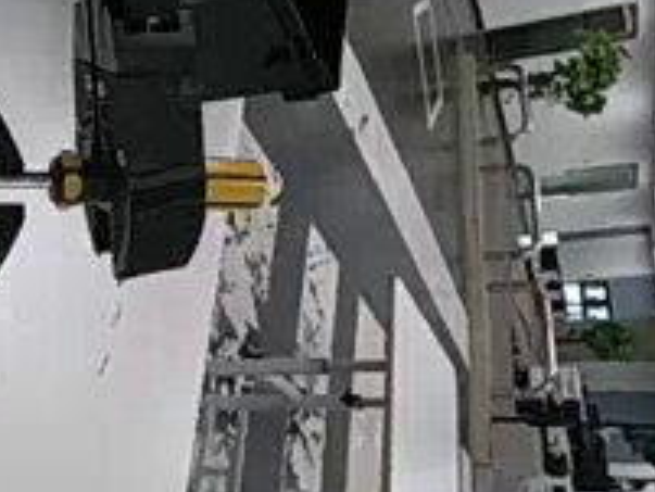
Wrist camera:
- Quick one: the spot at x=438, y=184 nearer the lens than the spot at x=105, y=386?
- no
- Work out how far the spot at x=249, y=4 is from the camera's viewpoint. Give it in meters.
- roughly 0.50 metres
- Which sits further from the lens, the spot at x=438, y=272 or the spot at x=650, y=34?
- the spot at x=650, y=34
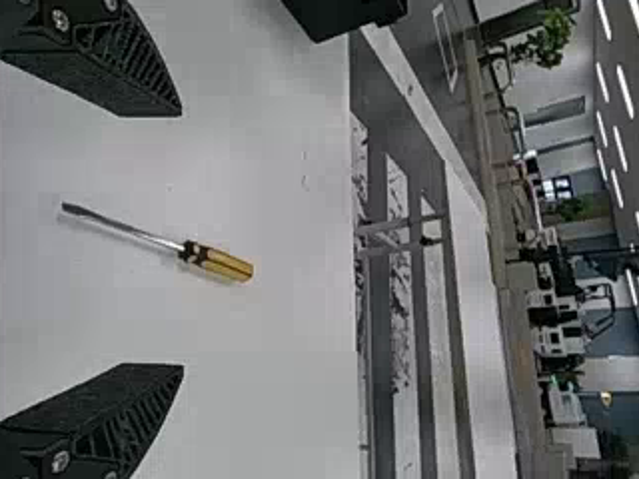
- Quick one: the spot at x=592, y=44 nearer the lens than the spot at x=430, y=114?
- no
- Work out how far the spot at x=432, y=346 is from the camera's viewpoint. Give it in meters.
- roughly 3.26 metres
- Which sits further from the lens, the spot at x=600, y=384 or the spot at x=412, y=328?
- the spot at x=600, y=384
